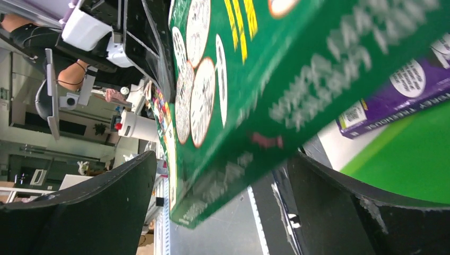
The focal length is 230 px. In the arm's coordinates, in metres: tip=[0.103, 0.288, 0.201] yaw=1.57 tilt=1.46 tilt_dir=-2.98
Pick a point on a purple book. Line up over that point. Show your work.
Purple book: at (416, 90)
Going straight down, the gripper lands at: (221, 154)
Gap right in the picture ≈ 0.080 m
Gap up in the picture ≈ 0.075 m
Picture right, in the arm's axes = (cos(yaw), sin(yaw)) = (cos(1.57), sin(1.57)) = (0.001, 1.000)
Picture up, in the arm's axes = (-sin(yaw), cos(yaw)) = (-1.000, 0.001)
Move = gap right × picture right + gap up × picture up = 0.080 × (0.001, 1.000) + 0.075 × (-1.000, 0.001) = (-0.075, 0.080) m
New position = tip + move = (0.103, 0.288) + (-0.075, 0.080) = (0.028, 0.368) m
Distance to move = √((-0.075)² + 0.080²) = 0.110 m
Already lined up (within 0.02 m)? 0.110 ≥ 0.02, so no
